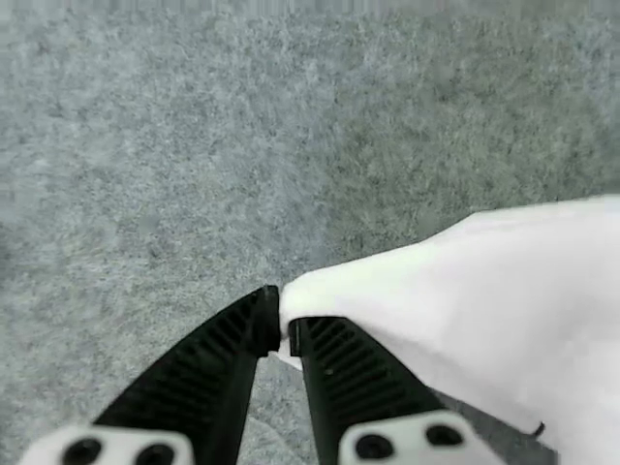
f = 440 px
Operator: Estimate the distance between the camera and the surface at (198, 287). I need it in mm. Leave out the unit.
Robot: 160
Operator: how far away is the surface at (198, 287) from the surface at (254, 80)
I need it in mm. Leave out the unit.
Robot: 75
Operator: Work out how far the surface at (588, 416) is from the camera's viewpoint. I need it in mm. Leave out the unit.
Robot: 149
